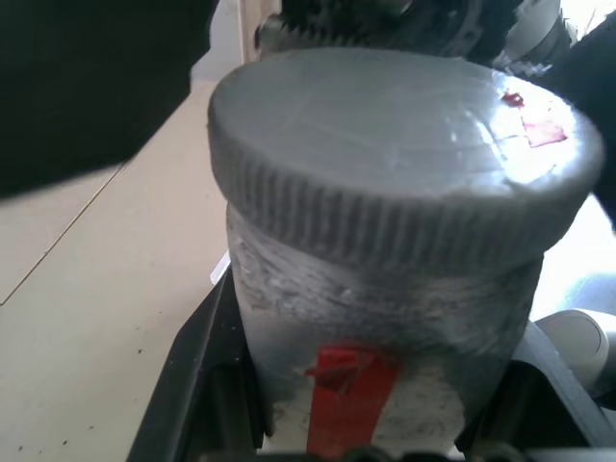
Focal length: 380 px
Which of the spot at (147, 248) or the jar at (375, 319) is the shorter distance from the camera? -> I'd say the jar at (375, 319).
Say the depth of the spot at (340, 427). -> Roughly 6.1 centimeters.
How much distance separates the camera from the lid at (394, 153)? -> That's 5.1 centimeters.
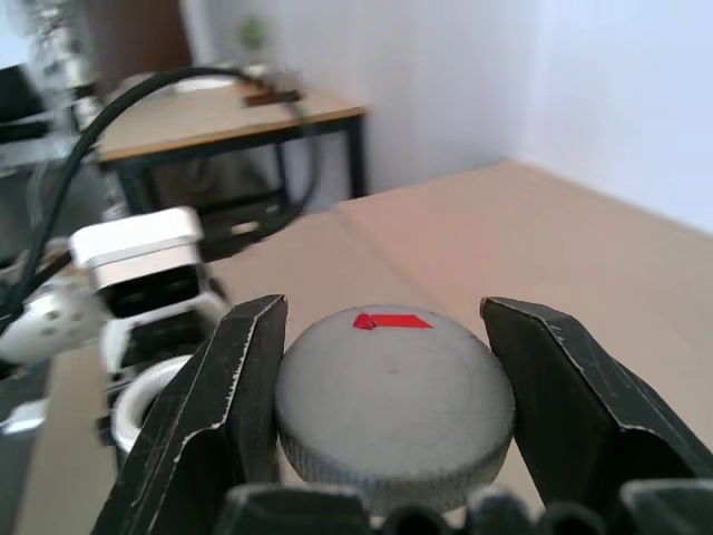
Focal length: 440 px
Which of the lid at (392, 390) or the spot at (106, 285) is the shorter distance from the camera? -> I'd say the lid at (392, 390).
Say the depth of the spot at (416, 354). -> Roughly 8.6 centimeters.
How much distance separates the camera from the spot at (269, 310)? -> That's 8.5 centimeters.
